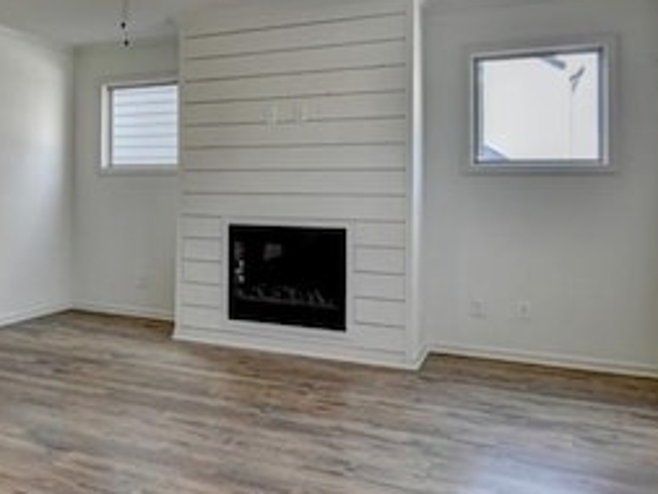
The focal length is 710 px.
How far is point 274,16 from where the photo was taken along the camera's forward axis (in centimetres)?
536

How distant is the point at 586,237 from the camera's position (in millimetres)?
5562

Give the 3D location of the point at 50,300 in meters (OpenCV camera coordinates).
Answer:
(-2.72, 0.53, 6.53)

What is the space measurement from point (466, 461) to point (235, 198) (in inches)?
109

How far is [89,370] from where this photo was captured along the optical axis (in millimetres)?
4667

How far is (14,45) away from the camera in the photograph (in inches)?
227

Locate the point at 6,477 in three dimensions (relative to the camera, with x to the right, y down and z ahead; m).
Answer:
(-1.39, 1.00, 2.90)

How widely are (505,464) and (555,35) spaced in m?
3.21

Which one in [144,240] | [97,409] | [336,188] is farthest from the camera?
[144,240]

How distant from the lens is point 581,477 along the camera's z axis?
11.6 ft

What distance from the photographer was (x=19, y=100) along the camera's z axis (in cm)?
589

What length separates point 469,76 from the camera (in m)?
5.63

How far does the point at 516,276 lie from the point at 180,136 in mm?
2745

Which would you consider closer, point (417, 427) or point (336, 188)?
point (417, 427)

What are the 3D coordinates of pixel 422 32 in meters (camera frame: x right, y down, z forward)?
(0.66, -1.67, 5.69)

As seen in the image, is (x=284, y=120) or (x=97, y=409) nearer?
(x=97, y=409)

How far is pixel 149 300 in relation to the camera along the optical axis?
6.60 m

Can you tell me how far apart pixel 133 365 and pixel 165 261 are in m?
1.80

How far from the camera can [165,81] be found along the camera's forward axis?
21.0 feet

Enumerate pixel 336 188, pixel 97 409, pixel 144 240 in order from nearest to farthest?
pixel 97 409, pixel 336 188, pixel 144 240

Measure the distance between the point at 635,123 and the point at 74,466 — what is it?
4.32m

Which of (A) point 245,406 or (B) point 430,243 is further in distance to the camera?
(B) point 430,243

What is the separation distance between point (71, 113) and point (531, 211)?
13.9 ft
